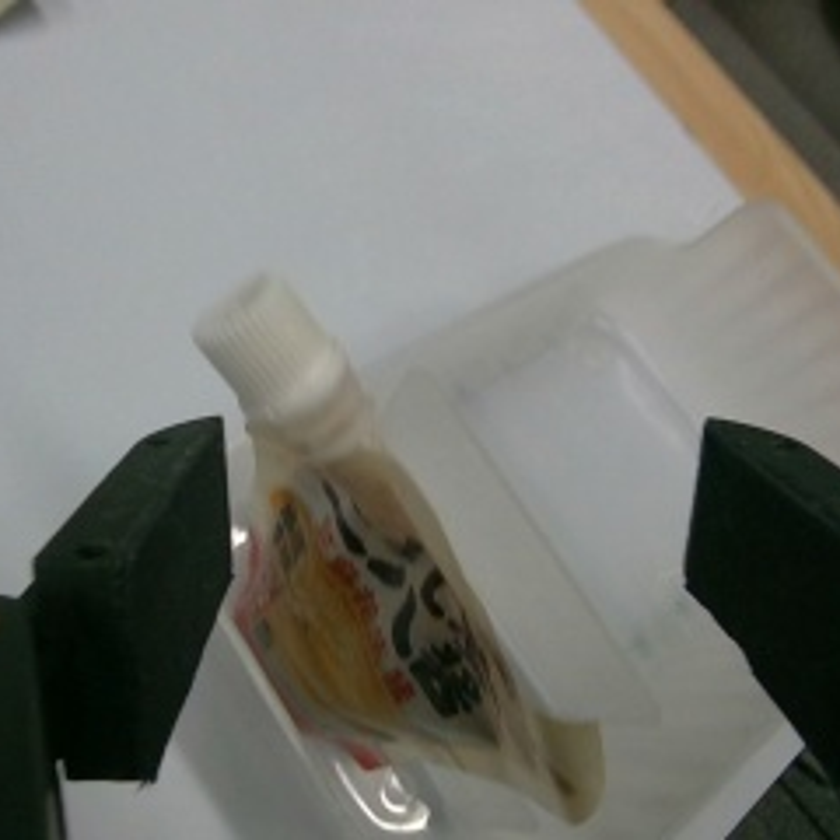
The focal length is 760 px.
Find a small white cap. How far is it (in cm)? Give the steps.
Position in the image: (267, 348)
Opposite edges: (235, 296), (314, 411)
Size in the image = √((314 - 235)² + (411 - 296)²) = 140 px
Physical size ≈ 2.1 cm
Distance from the camera = focal length · physical size / size in the image = 760 · 2.1 / 140 = 11.4 cm
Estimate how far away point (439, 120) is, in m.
0.36
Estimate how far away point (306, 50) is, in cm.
35.7
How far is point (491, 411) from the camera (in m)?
0.31
